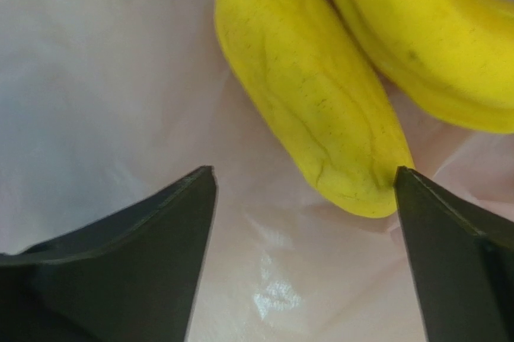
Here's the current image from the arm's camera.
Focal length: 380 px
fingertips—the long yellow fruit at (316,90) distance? 3.4 cm
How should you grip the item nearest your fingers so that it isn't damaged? Gently, with a light squeeze.
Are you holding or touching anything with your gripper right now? My fingers are open with nothing held between them, though the right one is at or very near the tip of a yellow object.
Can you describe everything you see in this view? Two yellow, elongated objects that look like bananas or toy fruit lie near the top of the view, one of them cut off at the upper right. They rest on a pale, slightly shiny surface with a pinkish tint that looks like plastic sheeting. Two dark gripper fingers reach in from the lower left and lower right.
